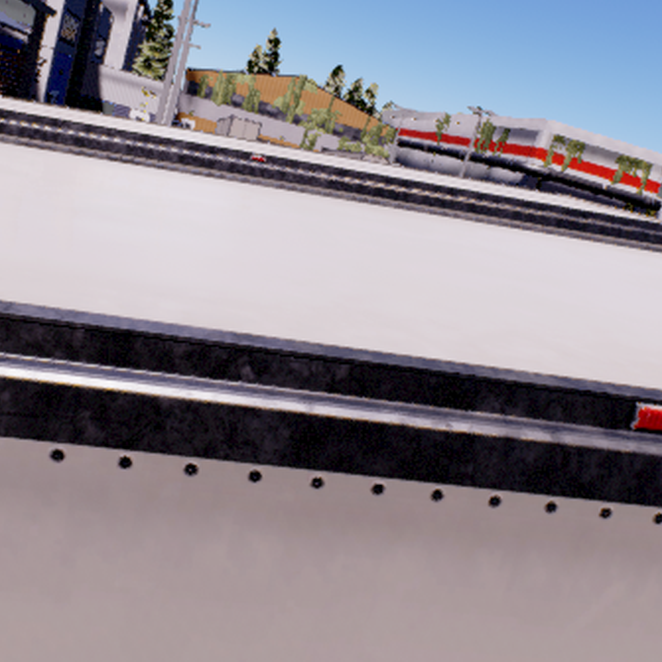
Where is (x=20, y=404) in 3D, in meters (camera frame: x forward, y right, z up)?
(1.06, -0.54, -0.12)

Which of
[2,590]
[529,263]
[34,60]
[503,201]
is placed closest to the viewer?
[2,590]

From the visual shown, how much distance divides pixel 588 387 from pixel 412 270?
3.01 ft

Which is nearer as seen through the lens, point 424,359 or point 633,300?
point 424,359

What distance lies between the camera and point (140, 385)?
1104mm

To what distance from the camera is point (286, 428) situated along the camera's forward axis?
119cm

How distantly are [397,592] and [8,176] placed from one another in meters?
1.99

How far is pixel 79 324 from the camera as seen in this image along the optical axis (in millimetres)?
1028

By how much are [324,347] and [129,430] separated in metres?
0.38

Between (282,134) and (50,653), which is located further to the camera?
(282,134)

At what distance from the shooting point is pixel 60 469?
3.71ft

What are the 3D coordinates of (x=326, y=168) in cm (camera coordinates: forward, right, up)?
(606, -7, 162)

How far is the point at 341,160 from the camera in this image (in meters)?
7.87

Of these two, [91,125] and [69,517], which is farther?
[91,125]

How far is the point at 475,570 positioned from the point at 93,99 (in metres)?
48.9

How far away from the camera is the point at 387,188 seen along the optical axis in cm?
623

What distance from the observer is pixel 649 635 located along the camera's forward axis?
1.57 m

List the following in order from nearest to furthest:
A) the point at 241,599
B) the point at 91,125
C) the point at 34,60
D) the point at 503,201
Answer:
the point at 241,599 → the point at 91,125 → the point at 503,201 → the point at 34,60

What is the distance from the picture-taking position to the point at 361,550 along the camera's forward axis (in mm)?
1335

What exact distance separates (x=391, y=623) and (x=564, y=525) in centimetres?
40

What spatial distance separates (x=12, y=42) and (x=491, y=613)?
41.9 m

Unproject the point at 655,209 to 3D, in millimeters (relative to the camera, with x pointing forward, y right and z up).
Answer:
(59850, 28440, 11397)

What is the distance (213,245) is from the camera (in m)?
1.89
